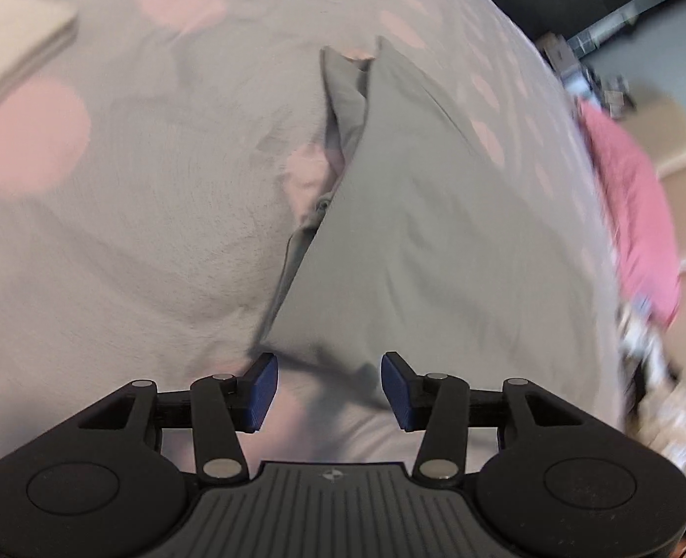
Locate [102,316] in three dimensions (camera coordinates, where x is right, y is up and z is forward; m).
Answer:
(-0.097, -0.016, 0.127)

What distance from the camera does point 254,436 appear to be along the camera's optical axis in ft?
0.496

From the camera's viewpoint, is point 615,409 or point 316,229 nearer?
point 316,229

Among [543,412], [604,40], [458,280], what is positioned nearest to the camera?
[543,412]

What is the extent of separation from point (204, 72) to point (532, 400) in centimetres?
22.7

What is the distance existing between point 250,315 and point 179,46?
0.169 meters

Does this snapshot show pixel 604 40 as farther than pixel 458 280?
Yes

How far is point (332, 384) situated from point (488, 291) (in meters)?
0.158

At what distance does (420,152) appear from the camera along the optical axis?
26.0 cm

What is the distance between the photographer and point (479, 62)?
521 millimetres

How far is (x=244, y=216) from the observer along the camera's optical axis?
178mm

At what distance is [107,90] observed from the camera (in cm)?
14.5

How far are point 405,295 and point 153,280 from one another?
0.441 ft

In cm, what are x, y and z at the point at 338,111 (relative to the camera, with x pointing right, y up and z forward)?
(-0.2, 11.4, 23.4)

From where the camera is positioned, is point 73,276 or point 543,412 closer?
point 543,412

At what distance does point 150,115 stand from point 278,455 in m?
0.178

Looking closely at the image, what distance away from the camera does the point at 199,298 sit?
154mm

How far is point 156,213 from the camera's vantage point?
0.494 ft

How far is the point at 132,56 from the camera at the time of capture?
0.156 meters

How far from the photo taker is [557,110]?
34.17 inches

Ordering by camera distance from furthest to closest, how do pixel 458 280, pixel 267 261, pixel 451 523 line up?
1. pixel 458 280
2. pixel 267 261
3. pixel 451 523

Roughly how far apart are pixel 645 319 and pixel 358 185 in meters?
1.222

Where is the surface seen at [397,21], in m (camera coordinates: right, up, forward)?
(0.068, 0.311, 0.367)
